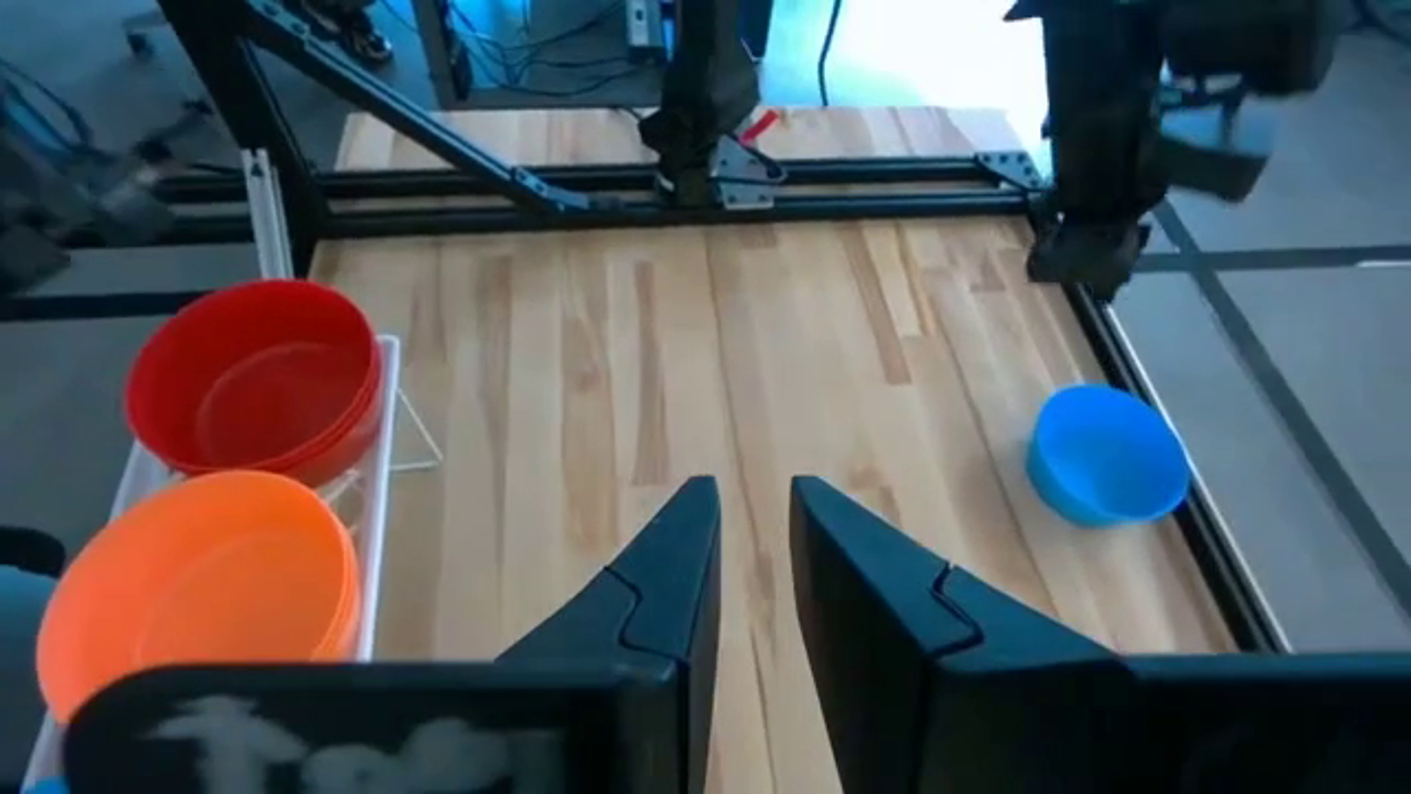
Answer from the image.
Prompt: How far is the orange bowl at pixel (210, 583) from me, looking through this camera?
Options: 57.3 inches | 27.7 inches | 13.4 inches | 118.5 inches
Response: 13.4 inches

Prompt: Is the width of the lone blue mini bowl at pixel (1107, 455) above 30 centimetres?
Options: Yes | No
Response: No

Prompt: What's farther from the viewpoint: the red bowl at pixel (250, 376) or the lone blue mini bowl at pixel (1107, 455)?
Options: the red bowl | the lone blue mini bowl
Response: the lone blue mini bowl

